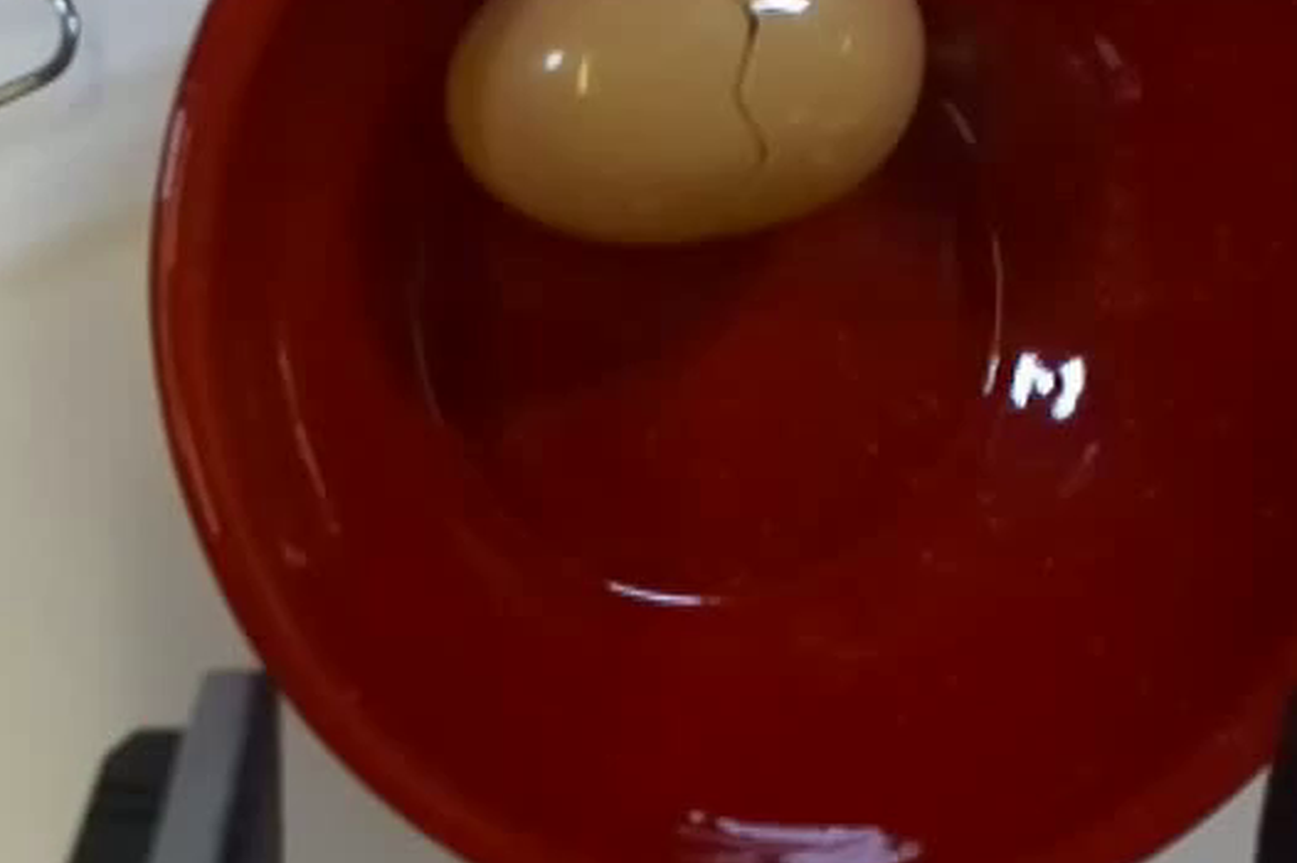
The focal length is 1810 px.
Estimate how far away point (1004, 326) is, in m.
0.265
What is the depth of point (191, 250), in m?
0.192
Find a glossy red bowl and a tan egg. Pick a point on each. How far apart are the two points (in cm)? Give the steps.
Glossy red bowl: at (822, 708), depth: about 24.6 cm
Tan egg: at (686, 67), depth: about 20.8 cm
Gap in the image plane: about 8.1 cm
Depth gap = 24.6 - 20.8 = 3.8 cm
Total distance = sqrt(gap in the image plane^2 + depth gap^2) = sqrt(8.1^2 + 3.8^2) = 8.9 cm
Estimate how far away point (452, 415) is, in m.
0.255
